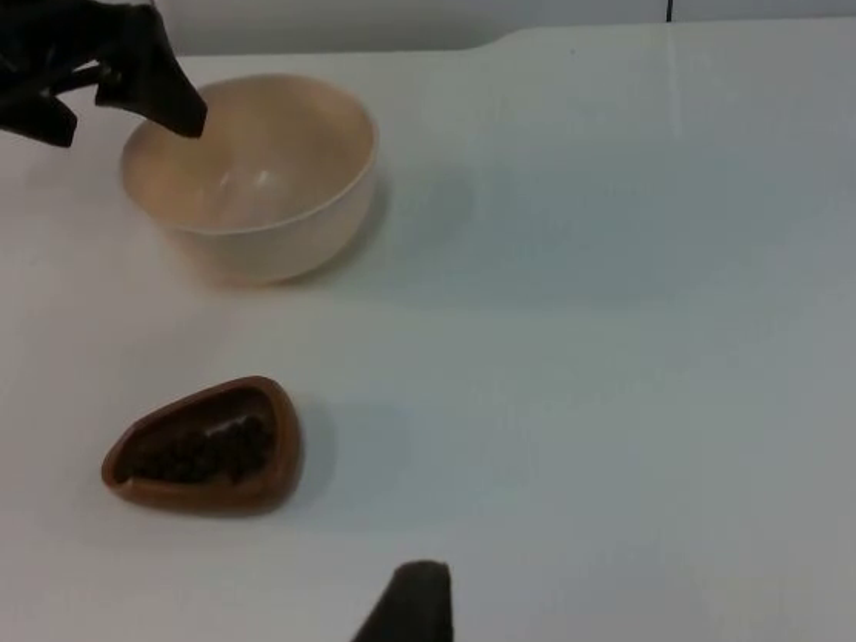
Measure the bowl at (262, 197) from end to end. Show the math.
Physical size: about 13.7 cm
Endpoints: (167, 233), (366, 113)
Apparent size = sqrt((366 - 167)^2 + (233 - 113)^2) = 232 px
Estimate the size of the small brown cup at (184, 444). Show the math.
Physical size: about 9.2 cm
Endpoints: (116, 444), (299, 444)
Apparent size = 299 - 116 = 183 px
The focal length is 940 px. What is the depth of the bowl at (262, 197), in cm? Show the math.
Depth = focal length * physical size / apparent size = 940 * 13.7 / 232 = 55.5 cm
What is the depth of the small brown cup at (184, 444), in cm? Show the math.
Depth = focal length * physical size / apparent size = 940 * 9.2 / 183 = 47.3 cm
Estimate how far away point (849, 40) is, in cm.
69.7
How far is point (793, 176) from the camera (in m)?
0.601
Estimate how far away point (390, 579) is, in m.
0.433
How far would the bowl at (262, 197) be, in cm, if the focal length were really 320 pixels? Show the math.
Depth = focal length * physical size / apparent size = 320 * 13.7 / 232 = 18.9 cm
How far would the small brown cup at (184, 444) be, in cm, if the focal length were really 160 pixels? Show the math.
Depth = focal length * physical size / apparent size = 160 * 9.2 / 183 = 8.0 cm
